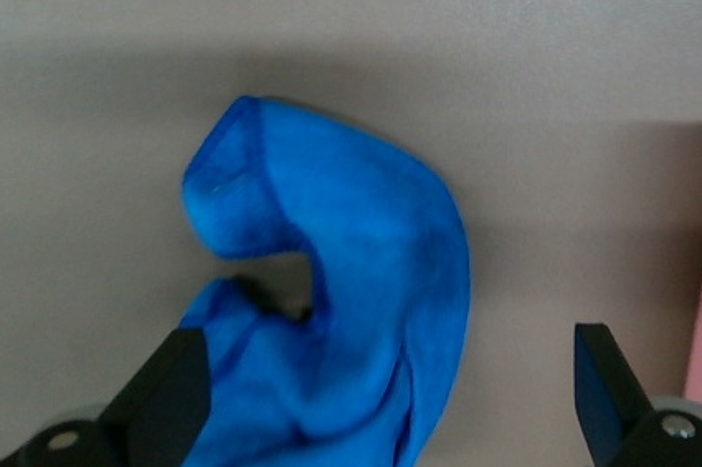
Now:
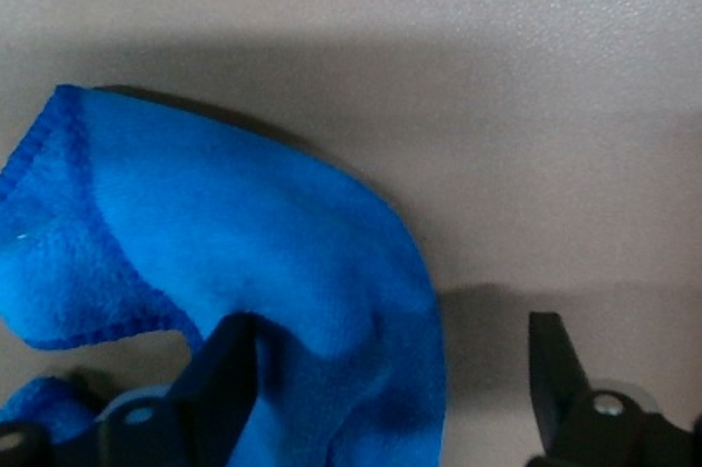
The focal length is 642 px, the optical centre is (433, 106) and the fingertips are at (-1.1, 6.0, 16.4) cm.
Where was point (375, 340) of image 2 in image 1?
[431, 252]
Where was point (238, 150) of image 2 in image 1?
[352, 138]
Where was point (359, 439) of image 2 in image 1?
[418, 317]
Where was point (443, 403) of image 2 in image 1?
[468, 299]
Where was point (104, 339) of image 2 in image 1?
[261, 254]
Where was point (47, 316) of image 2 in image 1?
[230, 237]
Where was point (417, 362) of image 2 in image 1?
[453, 273]
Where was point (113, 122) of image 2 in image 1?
[278, 121]
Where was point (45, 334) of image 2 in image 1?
[228, 248]
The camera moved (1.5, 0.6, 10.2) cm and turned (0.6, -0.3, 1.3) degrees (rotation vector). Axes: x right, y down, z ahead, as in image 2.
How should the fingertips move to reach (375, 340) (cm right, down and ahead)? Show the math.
In image 1: (431, 252)
Lens distortion: small
Corrected for the turn = (431, 252) rotated by (-0.6, 0.3, -1.3) degrees = (438, 259)
Parallax in y = 259 - 340 = -81 px
Pixels from centre = 259 - 106 = 153 px
Depth = (focal length × move down - pixels from centre × move ahead) / parallax = (642 × 0.6 - 153 × 10.2) / (-81) = (385.2 - 1560.6) / (-81) = -1175.4 / (-81) = 14.5 cm
Right of the camera = (x - centre x) × depth / focal length = (375 - 433) × 14.5 / 642 = -1.3 cm
Down from the camera = (y - centre y) × depth / focal length = (340 - 106) × 14.5 / 642 = 5.3 cm
Offset = (right, down, depth) - fingertips = (-1.3, 5.3, 14.5) - (-1.1, 6.0, 16.4) = (-0.2, -0.7, -1.9) cm
Between the fingers? yes
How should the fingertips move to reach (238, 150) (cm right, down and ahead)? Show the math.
In image 1: (352, 138)
Lens distortion: small
Corrected for the turn = (352, 138) rotated by (-0.6, 0.3, -1.3) degrees = (356, 147)
Parallax in x = 356 - 238 = 118 px
Pixels from centre = 356 - 433 = -77 px
Depth = (focal length × move right - pixels from centre × move ahead) / parallax = (642 × 1.5 - (-77) × 10.2) / 118 = (963 - (-785.4)) / 118 = 1748.4 / 118 = 14.8 cm
Right of the camera = (x - centre x) × depth / focal length = (238 - 433) × 14.8 / 642 = -4.5 cm
Down from the camera = (y - centre y) × depth / focal length = (150 - 106) × 14.8 / 642 = 1.0 cm
Offset = (right, down, depth) - fingertips = (-4.5, 1.0, 14.8) - (-1.1, 6.0, 16.4) = (-3.4, -5.0, -1.6) cm
Between the fingers? no
